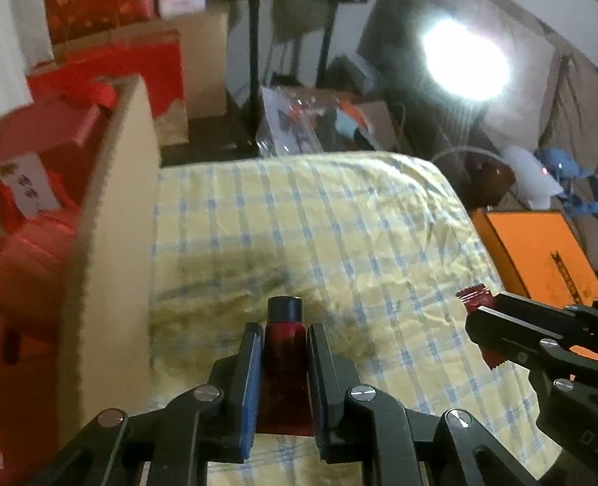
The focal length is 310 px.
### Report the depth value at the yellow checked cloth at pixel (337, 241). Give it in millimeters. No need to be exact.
~302 mm

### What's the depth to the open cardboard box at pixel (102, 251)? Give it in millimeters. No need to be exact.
~147 mm

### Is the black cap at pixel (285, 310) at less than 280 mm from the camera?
Yes

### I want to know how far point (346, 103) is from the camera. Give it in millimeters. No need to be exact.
~747 mm

